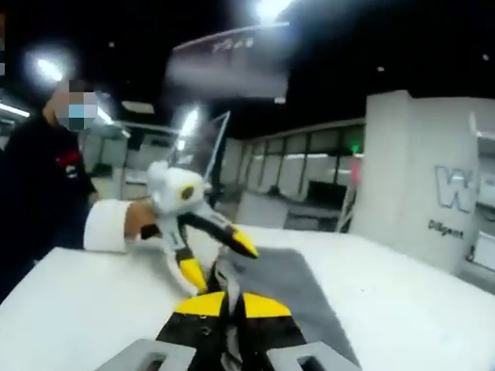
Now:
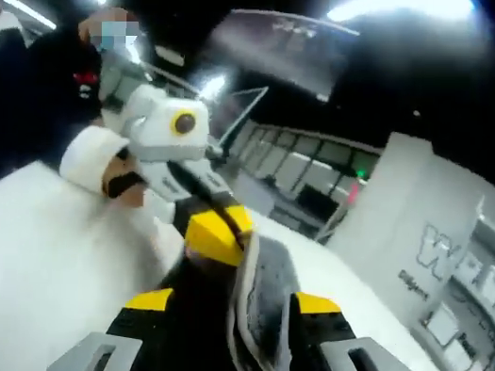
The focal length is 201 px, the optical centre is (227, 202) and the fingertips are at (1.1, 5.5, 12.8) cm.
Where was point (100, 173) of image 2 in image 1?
[120, 236]
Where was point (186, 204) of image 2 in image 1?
[187, 250]
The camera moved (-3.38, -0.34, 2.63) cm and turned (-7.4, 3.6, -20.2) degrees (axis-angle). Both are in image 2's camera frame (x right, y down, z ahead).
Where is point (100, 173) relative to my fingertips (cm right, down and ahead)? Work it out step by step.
Match in image 1: (120, 236)
Lens distortion: too large to triangulate
Depth ≈ 23.2 cm
Right of the camera ≈ -17.3 cm
Down from the camera ≈ -3.9 cm
Offset = (right, down, depth) − fingertips = (-17.3, -3.9, 23.2) − (1.1, 5.5, 12.8) = (-18.4, -9.4, 10.4) cm
Between the fingers? no
